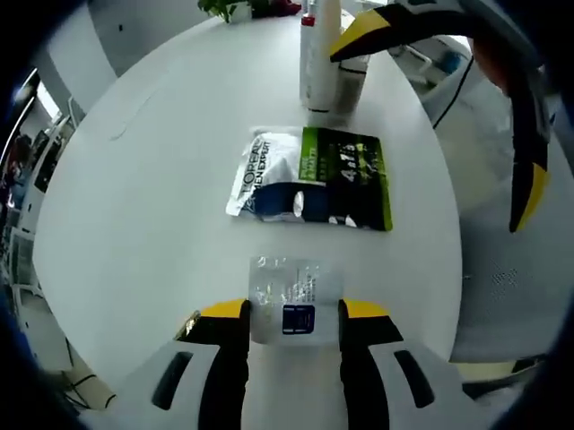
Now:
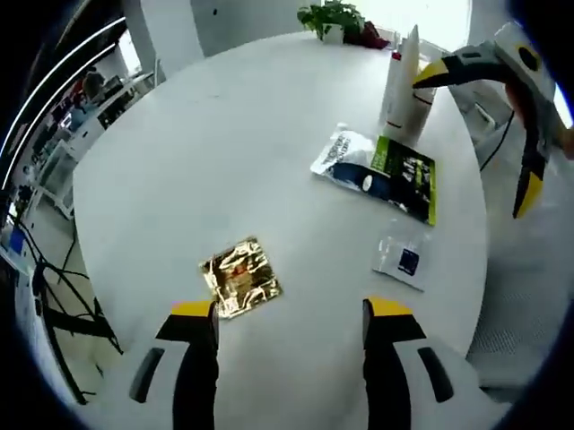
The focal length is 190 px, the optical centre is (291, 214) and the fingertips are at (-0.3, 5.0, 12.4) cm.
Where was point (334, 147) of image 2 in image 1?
[250, 166]
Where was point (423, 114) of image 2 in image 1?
[356, 86]
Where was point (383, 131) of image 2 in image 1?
[307, 119]
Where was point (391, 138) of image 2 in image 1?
[319, 126]
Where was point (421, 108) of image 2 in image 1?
[353, 81]
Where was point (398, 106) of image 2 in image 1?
[320, 86]
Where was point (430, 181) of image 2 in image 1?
[378, 169]
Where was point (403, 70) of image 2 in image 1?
[320, 36]
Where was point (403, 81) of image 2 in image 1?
[322, 51]
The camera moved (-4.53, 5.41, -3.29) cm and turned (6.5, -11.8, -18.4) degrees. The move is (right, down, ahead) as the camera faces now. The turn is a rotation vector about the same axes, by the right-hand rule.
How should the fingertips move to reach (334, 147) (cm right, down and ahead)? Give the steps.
Match in image 1: (250, 166)
Lens distortion: too large to triangulate
Depth ≈ 23.3 cm
Right of the camera ≈ 5.7 cm
Down from the camera ≈ -8.8 cm
From the fingertips = (right, down, depth) - fingertips = (5.7, -8.8, 23.3) - (-0.3, 5.0, 12.4) = (6.0, -13.8, 10.9) cm
Would the fingertips close on that exact spot? no
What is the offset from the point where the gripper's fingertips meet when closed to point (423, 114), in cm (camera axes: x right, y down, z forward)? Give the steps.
Match in image 1: (356, 86)
Lens distortion: too large to triangulate
Depth ≈ 18.1 cm
Right of the camera ≈ 17.7 cm
Down from the camera ≈ -13.4 cm
From the fingertips = (right, down, depth) - fingertips = (17.7, -13.4, 18.1) - (-0.3, 5.0, 12.4) = (18.0, -18.4, 5.7) cm
Would the fingertips close on that exact spot? no
